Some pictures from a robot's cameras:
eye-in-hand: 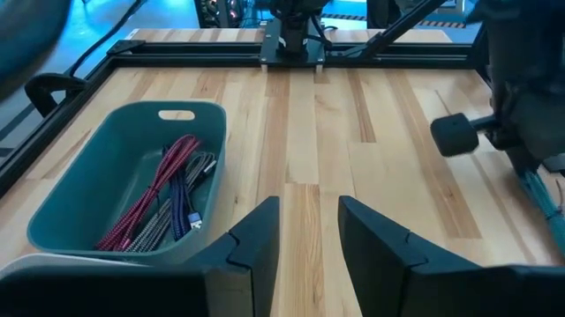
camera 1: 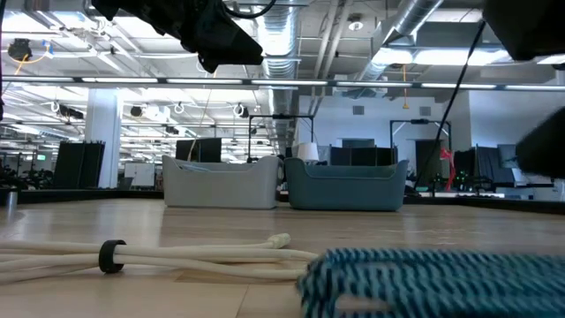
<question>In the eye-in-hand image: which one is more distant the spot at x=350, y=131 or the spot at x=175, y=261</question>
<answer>the spot at x=350, y=131</answer>
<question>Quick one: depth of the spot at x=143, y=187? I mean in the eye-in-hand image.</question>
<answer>about 36.9 centimeters</answer>
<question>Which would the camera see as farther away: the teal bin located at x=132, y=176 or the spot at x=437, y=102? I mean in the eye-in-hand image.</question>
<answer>the spot at x=437, y=102</answer>
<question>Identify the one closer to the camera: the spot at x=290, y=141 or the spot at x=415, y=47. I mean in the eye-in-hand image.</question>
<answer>the spot at x=290, y=141</answer>
